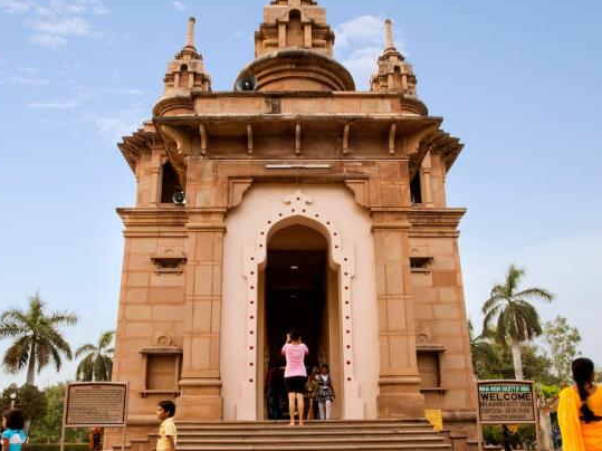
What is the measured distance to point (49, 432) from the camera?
59063 millimetres

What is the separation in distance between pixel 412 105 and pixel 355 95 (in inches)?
378

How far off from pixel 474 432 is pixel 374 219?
8.93 meters

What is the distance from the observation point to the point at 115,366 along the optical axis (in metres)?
17.9

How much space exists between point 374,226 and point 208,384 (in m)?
5.17

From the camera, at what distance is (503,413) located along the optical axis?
11007 mm

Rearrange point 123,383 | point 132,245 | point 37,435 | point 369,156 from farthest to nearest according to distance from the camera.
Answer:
point 37,435, point 132,245, point 369,156, point 123,383

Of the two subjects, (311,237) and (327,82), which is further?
(327,82)

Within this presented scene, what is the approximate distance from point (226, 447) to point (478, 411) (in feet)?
15.5

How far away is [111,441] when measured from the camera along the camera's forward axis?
646 inches

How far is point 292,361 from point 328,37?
45.5ft

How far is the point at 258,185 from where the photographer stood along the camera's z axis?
14.3 m

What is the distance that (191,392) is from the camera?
12.1 m

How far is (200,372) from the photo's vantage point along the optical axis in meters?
12.3

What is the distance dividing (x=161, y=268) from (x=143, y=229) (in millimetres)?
1497

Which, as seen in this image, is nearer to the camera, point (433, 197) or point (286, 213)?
point (286, 213)

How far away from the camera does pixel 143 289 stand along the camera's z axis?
18.9 metres

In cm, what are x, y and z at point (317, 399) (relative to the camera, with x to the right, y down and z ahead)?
(38, 401, 1351)

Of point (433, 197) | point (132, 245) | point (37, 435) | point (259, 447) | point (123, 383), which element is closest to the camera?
point (259, 447)

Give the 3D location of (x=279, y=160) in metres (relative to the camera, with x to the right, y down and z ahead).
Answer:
(-0.52, -1.58, 14.34)

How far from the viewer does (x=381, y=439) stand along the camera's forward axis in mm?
10514

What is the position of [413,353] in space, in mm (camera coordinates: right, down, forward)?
(2420, 2751, 12659)

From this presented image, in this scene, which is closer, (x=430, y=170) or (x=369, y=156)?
(x=369, y=156)
